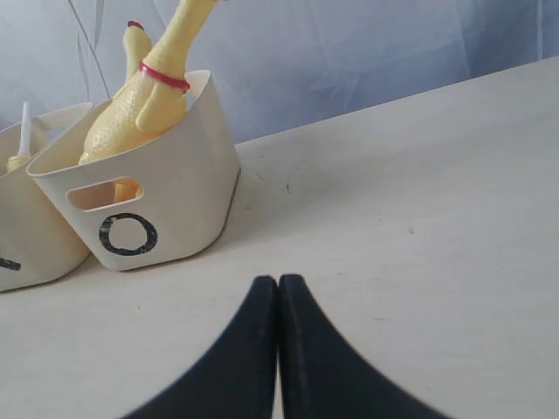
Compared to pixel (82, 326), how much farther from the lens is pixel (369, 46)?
12.1 inches
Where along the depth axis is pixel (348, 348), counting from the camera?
3.1 inches
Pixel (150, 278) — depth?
18.7 inches
